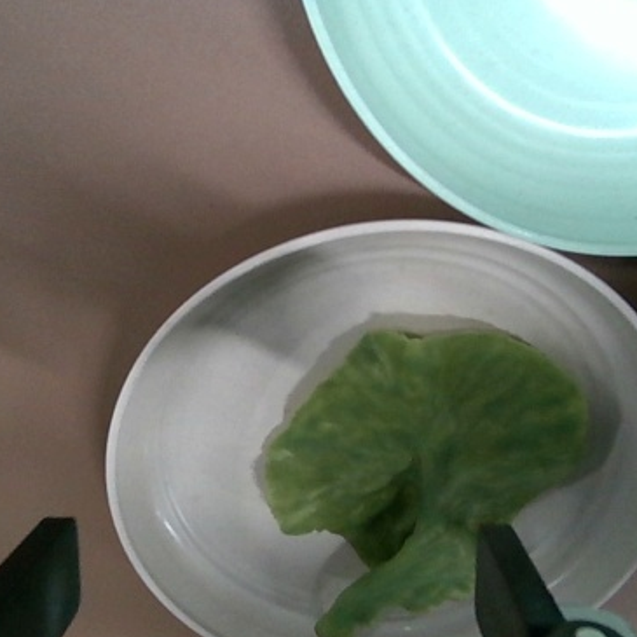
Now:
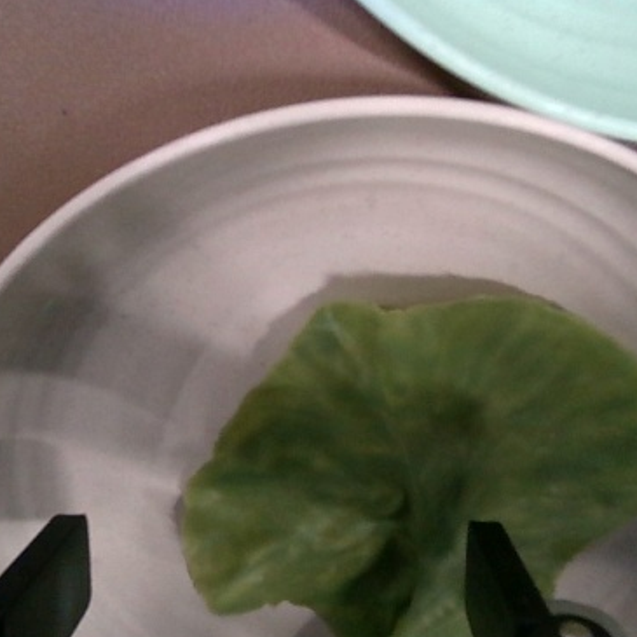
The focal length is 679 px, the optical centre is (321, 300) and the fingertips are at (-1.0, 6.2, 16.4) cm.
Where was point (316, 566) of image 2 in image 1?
[351, 504]
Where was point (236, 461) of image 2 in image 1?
[303, 431]
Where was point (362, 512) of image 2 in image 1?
[384, 467]
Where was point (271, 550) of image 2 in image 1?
[323, 491]
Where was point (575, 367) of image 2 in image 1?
[526, 378]
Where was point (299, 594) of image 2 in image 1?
[337, 523]
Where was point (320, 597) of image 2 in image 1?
[351, 527]
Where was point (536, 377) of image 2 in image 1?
[502, 384]
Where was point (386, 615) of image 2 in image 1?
[395, 541]
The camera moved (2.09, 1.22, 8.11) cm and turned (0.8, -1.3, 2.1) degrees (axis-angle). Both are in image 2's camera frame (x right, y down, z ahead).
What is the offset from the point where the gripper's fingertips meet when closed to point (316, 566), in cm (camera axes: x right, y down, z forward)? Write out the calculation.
In image 1: (351, 504)
Lens distortion: small
With the camera's turn undone = (351, 504) rotated by (-0.8, 1.3, -2.1) degrees = (374, 513)
Shift in x = 374 − 316 = 58 px
Pixels from centre = 374 − 321 = 53 px
Depth = (focal length × move right − pixels from centre × move ahead) / shift = (679 × 2.09 − 53 × 8.11) / 58 = (1419.11 − 429.83) / 58 = 989.28 / 58 = 17.1 cm
Right of the camera = (x − centre x) × depth / focal length = (316 − 321) × 17.1 / 679 = -0.1 cm
Down from the camera = (y − centre y) × depth / focal length = (566 − 300) × 17.1 / 679 = 6.7 cm
Offset = (right, down, depth) − fingertips = (-0.1, 6.7, 17.1) − (-1.0, 6.2, 16.4) = (0.9, 0.5, 0.7) cm
Would the fingertips close on that exact spot? maybe
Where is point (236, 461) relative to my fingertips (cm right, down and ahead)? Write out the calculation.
In image 1: (303, 431)
Lens distortion: small
With the camera's turn undone = (303, 431) rotated by (-0.8, 1.3, -2.1) degrees = (323, 441)
Shift in x = 323 − 236 = 87 px
Pixels from centre = 323 − 321 = 2 px
Depth = (focal length × move right − pixels from centre × move ahead) / shift = (679 × 2.09 − 2 × 8.11) / 87 = (1419.11 − 16.22) / 87 = 1402.89 / 87 = 16.1 cm
Right of the camera = (x − centre x) × depth / focal length = (236 − 321) × 16.1 / 679 = -2.0 cm
Down from the camera = (y − centre y) × depth / focal length = (461 − 300) × 16.1 / 679 = 3.8 cm
Offset = (right, down, depth) − fingertips = (-2.0, 3.8, 16.1) − (-1.0, 6.2, 16.4) = (-1.0, -2.4, -0.3) cm
Would the fingertips close on that exact spot? no
